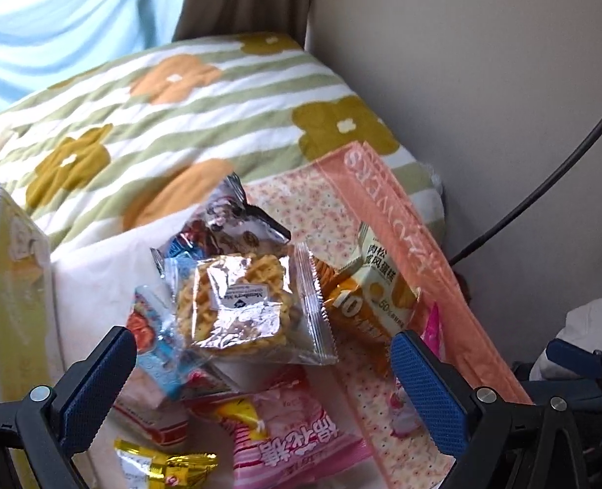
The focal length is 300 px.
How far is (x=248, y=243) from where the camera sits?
0.259m

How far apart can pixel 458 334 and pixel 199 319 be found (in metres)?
0.241

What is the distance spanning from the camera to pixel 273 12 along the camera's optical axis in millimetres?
1038

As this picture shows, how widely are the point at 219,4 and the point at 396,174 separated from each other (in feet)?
3.343

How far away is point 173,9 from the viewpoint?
0.887 m

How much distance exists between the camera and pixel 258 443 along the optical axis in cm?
18.5

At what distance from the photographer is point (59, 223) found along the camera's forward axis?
504mm

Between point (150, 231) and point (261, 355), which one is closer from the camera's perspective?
point (261, 355)

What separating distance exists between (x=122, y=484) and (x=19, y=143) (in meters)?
1.011

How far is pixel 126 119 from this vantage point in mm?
688

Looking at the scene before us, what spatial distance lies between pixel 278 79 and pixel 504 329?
102.8cm

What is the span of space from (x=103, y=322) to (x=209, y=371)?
5.69 inches

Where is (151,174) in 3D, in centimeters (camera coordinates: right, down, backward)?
(-31.3, -15.2, -57.3)

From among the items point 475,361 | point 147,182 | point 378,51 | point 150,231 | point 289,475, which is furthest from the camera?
point 378,51

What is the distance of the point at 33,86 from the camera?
76.2 cm

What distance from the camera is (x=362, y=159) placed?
16.12 inches

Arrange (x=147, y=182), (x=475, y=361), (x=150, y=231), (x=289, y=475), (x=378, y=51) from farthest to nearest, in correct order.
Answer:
(x=378, y=51) → (x=147, y=182) → (x=150, y=231) → (x=475, y=361) → (x=289, y=475)

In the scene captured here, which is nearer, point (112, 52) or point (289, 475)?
point (289, 475)

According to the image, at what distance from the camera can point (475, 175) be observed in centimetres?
70.8

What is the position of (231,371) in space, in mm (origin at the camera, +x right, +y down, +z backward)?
(-50, 94, -205)

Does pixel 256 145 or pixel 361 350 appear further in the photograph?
pixel 256 145

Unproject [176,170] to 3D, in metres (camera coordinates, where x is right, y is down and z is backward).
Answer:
(-0.265, -0.163, -0.599)

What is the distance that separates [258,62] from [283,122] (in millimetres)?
356
